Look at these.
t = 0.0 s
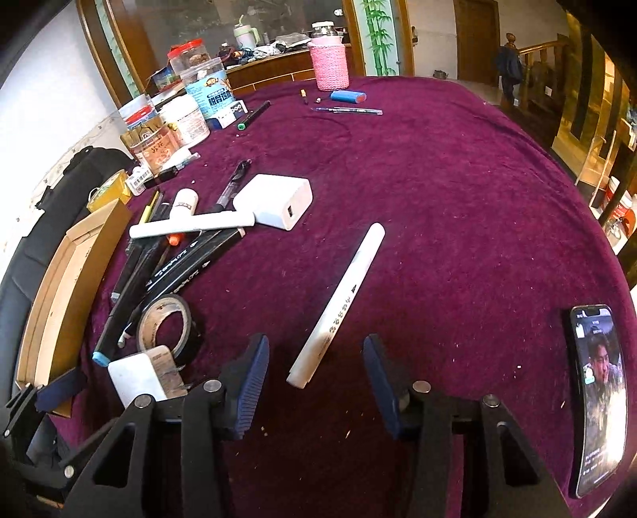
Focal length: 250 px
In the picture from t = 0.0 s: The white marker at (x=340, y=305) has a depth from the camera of 5.9 in.
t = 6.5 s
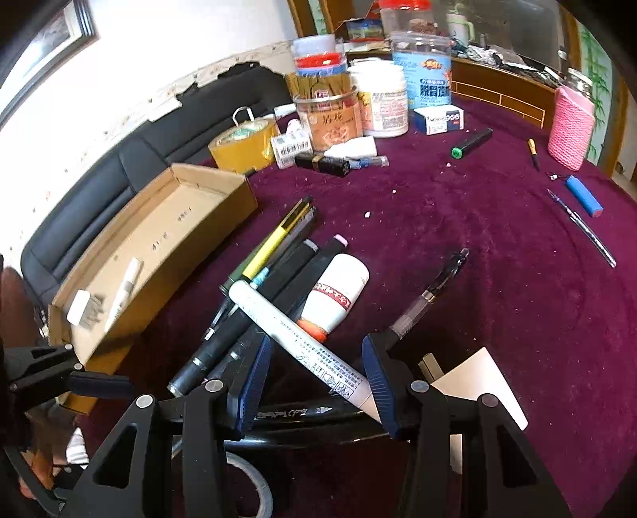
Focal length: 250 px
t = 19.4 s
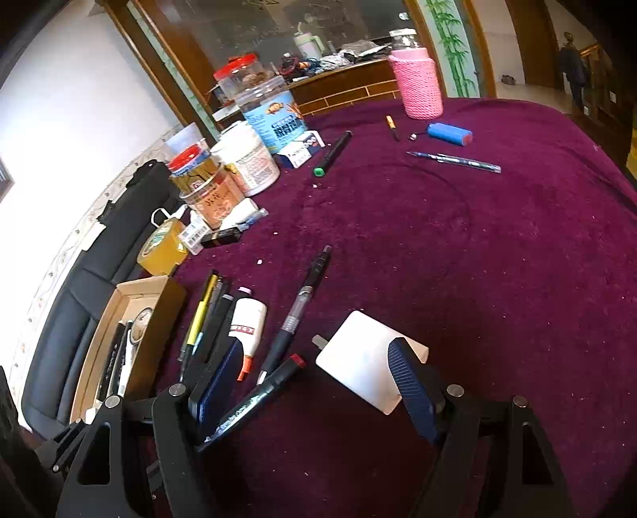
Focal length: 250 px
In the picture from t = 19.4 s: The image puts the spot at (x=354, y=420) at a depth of 5.4 in.
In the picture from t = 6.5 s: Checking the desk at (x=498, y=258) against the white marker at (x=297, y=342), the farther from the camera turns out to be the desk.
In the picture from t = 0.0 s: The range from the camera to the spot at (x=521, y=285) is 5.3 in.
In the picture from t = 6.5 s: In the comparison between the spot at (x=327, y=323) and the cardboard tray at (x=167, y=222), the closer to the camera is the spot at (x=327, y=323).
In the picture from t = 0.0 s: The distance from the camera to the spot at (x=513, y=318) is 4.9 in.
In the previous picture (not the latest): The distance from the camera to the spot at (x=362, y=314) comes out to 6.3 in.
